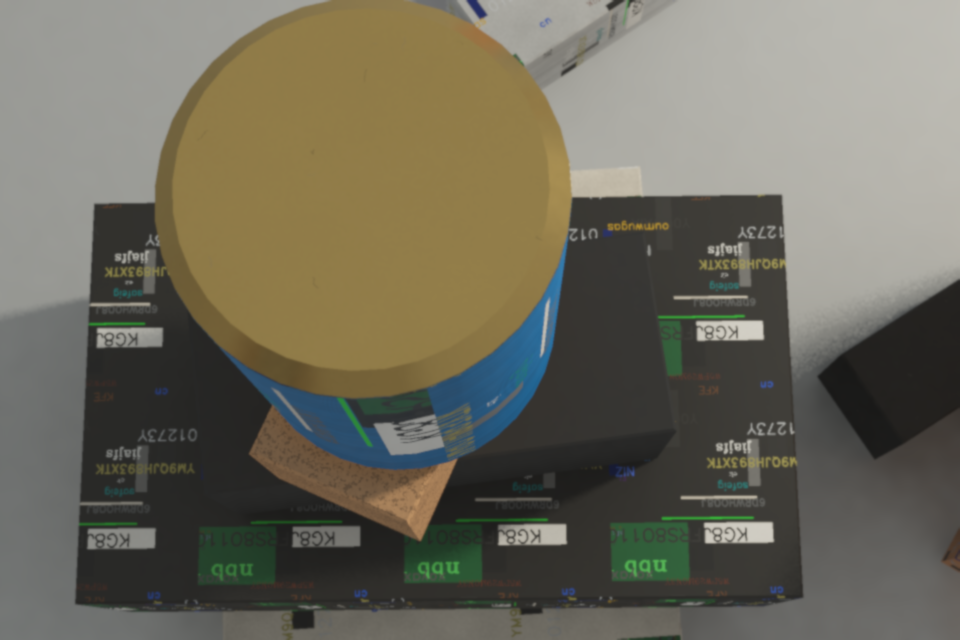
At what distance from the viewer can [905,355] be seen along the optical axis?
1.795ft

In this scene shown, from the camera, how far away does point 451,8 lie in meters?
0.598

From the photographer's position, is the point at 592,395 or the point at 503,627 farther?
the point at 503,627

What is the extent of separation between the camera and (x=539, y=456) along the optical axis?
17.19 inches

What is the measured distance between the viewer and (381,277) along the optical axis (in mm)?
266

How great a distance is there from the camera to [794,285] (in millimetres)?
599

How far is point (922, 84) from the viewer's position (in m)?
0.616

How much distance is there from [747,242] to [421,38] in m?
0.241

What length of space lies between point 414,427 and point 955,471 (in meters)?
0.340

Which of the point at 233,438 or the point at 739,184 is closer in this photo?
the point at 233,438

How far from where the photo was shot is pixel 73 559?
581 mm

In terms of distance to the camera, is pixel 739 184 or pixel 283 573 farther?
pixel 739 184

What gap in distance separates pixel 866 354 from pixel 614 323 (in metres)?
0.155

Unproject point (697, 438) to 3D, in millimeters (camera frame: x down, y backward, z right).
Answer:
(37, -482, 68)

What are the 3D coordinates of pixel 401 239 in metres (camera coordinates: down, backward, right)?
(-0.014, -0.267, -0.014)

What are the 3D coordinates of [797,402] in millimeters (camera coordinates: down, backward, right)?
(31, -589, 121)

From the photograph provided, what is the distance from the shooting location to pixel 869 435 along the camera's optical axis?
57.1cm

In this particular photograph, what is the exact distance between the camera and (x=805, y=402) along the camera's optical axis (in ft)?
1.932

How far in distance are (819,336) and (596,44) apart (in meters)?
0.144

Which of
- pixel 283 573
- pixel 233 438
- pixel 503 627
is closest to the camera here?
pixel 233 438

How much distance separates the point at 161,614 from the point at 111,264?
0.492ft

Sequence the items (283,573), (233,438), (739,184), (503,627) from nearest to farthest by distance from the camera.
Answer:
1. (233,438)
2. (283,573)
3. (503,627)
4. (739,184)

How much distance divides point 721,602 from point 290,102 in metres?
0.289
